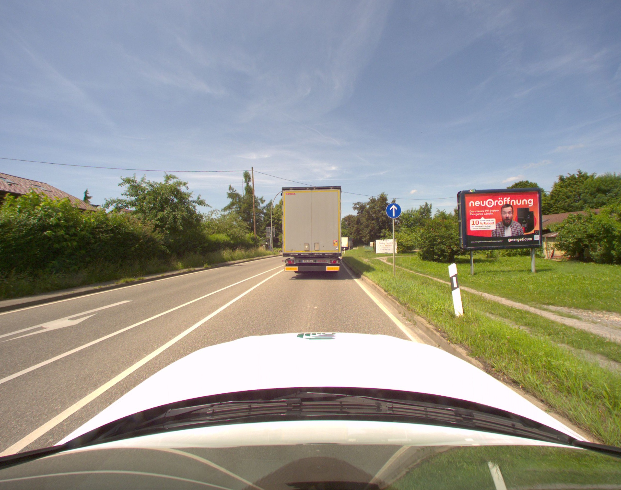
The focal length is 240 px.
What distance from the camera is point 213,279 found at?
10.8 meters

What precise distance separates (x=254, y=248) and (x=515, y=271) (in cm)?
2482

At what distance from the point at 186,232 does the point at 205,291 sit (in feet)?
33.4

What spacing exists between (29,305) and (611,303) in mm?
15621

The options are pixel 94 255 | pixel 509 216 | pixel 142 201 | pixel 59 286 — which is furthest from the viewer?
pixel 142 201

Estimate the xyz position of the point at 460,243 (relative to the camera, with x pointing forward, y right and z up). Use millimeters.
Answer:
(11499, 7311, 56)

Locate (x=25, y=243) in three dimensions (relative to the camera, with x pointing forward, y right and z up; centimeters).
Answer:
(773, -916, 5)

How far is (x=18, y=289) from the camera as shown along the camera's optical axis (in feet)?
23.8

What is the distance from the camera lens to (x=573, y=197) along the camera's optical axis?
35433 millimetres

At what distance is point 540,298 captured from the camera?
279 inches

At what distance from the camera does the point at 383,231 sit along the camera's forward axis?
33.1 metres

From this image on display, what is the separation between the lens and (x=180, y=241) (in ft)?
52.6

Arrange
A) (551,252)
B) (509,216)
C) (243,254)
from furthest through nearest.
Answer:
1. (243,254)
2. (551,252)
3. (509,216)

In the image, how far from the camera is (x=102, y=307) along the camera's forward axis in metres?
6.02

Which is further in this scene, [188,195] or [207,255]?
[207,255]

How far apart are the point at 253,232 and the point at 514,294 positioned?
30.8m

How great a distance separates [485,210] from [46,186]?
149ft

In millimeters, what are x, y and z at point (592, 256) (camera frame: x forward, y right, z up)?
(13907, 16733, -682)

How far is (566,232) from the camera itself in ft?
46.4

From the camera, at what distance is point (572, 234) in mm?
14035

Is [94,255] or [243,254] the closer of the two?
[94,255]

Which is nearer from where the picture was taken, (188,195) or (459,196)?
(459,196)

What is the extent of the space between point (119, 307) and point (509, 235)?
15.3 meters
